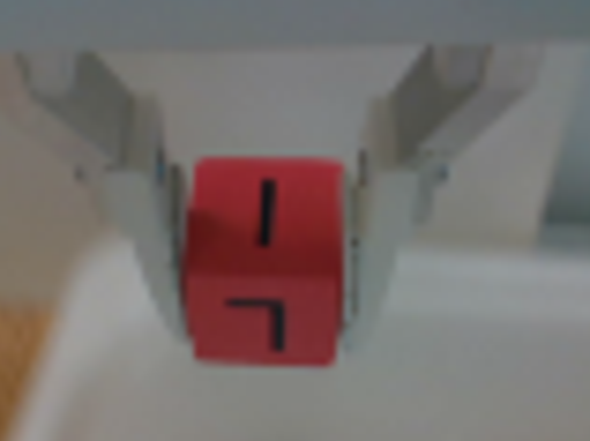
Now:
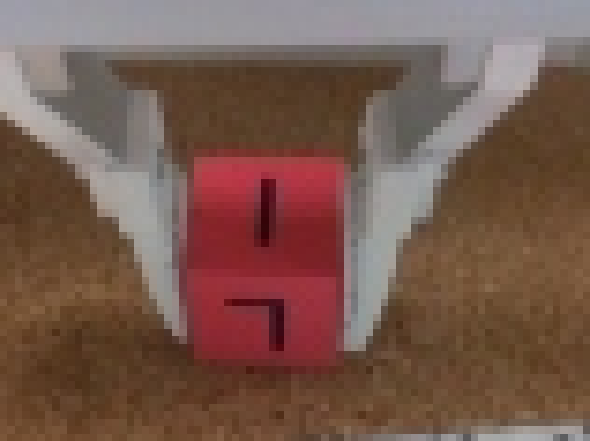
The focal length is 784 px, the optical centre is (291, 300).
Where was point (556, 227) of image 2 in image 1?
out of view
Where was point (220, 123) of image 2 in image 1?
out of view
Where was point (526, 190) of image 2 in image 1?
out of view
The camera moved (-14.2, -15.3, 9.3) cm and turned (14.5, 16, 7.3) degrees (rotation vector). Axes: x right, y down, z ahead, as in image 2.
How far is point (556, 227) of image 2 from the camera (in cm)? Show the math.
Match in image 1: out of view, so can't triangulate
Estimated depth ≈ 26.6 cm
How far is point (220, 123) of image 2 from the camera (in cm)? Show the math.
Match in image 1: out of view, so can't triangulate
Estimated depth ≈ 33.2 cm
